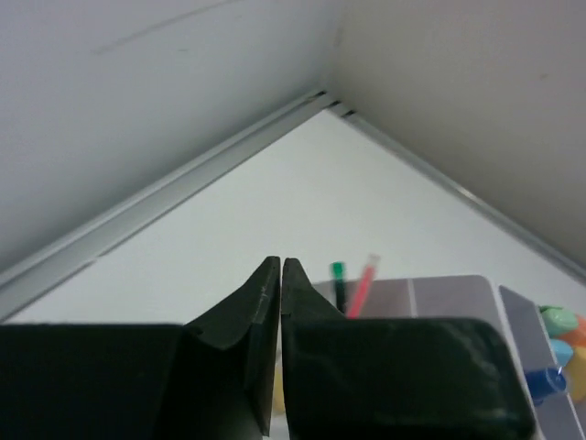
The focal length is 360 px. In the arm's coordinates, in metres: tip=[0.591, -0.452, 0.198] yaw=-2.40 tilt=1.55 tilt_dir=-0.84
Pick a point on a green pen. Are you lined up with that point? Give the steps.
Green pen: at (336, 266)
Spot straight below the gripper: (247, 380)
Error right in the image ~ 0.051 m
Error up in the image ~ 0.056 m
Image right, in the arm's axes = (cos(yaw), sin(yaw)) = (cos(-2.40), sin(-2.40)) = (-0.737, -0.675)
Image up, in the arm's axes = (-sin(yaw), cos(yaw)) = (0.675, -0.737)
Move = error right * image right + error up * image up = 0.051 * (-0.737, -0.675) + 0.056 * (0.675, -0.737) = (0.000, -0.076) m
New position = tip + move = (0.591, -0.452) + (0.000, -0.076) = (0.591, -0.528) m
Length of the move = sqrt(0.000**2 + (-0.076)**2) = 0.076 m
Lined up (within 0.02 m)? 0.076 >= 0.02, so no
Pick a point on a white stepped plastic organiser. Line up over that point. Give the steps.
White stepped plastic organiser: at (467, 295)
Spot straight below the gripper: (247, 380)
Error right in the image ~ 0.132 m
Error up in the image ~ 0.028 m
Image right, in the arm's axes = (cos(yaw), sin(yaw)) = (cos(-2.40), sin(-2.40)) = (-0.737, -0.675)
Image up, in the arm's axes = (-sin(yaw), cos(yaw)) = (0.675, -0.737)
Move = error right * image right + error up * image up = 0.132 * (-0.737, -0.675) + 0.028 * (0.675, -0.737) = (-0.078, -0.110) m
New position = tip + move = (0.591, -0.452) + (-0.078, -0.110) = (0.513, -0.562) m
Length of the move = sqrt((-0.078)**2 + (-0.110)**2) = 0.135 m
Lined up to begin with (within 0.02 m)? 0.135 >= 0.02, so no
